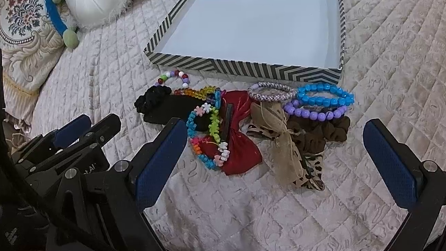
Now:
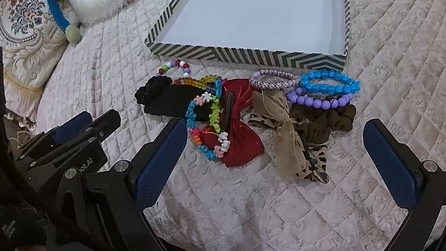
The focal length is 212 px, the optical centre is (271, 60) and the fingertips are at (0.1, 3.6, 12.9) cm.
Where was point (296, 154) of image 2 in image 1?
[294, 164]
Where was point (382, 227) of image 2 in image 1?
[376, 232]
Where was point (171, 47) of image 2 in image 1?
[171, 57]
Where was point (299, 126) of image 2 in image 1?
[296, 137]
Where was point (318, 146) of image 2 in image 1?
[314, 156]
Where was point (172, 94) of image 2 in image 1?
[172, 104]
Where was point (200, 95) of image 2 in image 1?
[200, 106]
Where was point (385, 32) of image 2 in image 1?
[379, 46]
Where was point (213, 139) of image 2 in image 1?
[213, 148]
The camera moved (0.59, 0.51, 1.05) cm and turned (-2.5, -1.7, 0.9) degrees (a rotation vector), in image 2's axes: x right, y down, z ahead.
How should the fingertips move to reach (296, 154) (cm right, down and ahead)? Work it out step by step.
Same point in image 1: (294, 164)
Lens distortion: too large to triangulate
Depth ≈ 17.9 cm
Right of the camera ≈ 2.3 cm
Down from the camera ≈ 8.6 cm
From the fingertips = (right, down, depth) − fingertips = (2.3, 8.6, 17.9) − (0.1, 3.6, 12.9) = (2.2, 5.0, 5.0) cm
Between the fingers? no
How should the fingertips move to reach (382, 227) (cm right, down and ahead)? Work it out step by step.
Same point in image 1: (376, 232)
Lens distortion: too large to triangulate
Depth ≈ 14.5 cm
Right of the camera ≈ 11.5 cm
Down from the camera ≈ 17.3 cm
From the fingertips = (right, down, depth) − fingertips = (11.5, 17.3, 14.5) − (0.1, 3.6, 12.9) = (11.4, 13.7, 1.6) cm
Between the fingers? no
